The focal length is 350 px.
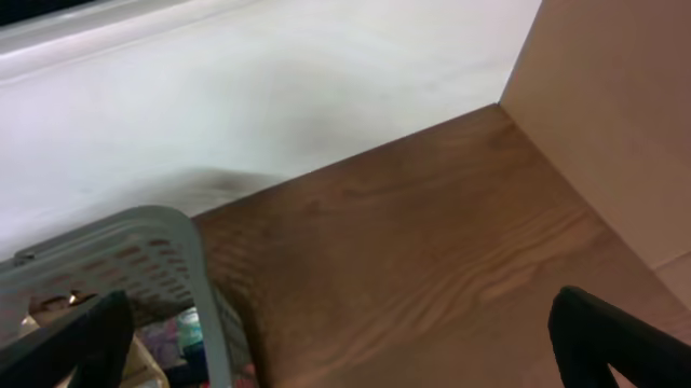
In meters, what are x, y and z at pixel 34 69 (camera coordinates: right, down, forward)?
(-0.323, -0.129, 0.364)

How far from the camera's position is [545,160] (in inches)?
26.55

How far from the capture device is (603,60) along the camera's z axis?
48.8cm

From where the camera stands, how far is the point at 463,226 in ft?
2.04

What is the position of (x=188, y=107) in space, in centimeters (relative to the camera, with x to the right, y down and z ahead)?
(-21.1, -11.7, 47.8)

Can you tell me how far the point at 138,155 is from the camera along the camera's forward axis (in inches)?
20.19

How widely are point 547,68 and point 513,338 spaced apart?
443 millimetres

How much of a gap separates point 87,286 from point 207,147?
24.9cm

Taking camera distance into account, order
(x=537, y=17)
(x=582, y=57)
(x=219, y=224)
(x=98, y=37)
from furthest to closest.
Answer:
(x=219, y=224), (x=537, y=17), (x=582, y=57), (x=98, y=37)

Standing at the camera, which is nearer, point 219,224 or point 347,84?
point 347,84

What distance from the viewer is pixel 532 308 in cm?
54.0

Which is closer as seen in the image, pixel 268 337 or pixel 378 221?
pixel 268 337

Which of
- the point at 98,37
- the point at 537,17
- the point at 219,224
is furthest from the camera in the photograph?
the point at 219,224

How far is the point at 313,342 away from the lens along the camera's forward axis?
21.48 inches

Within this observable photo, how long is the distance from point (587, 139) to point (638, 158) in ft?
0.27

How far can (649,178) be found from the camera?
0.49 metres

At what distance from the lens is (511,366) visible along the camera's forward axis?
503mm

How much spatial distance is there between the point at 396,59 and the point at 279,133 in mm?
223

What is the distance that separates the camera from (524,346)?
0.51 meters

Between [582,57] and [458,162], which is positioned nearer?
[582,57]

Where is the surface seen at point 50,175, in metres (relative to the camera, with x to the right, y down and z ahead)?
(-0.403, -0.024, 0.479)

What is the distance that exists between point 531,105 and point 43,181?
2.647 ft

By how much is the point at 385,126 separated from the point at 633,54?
377 millimetres
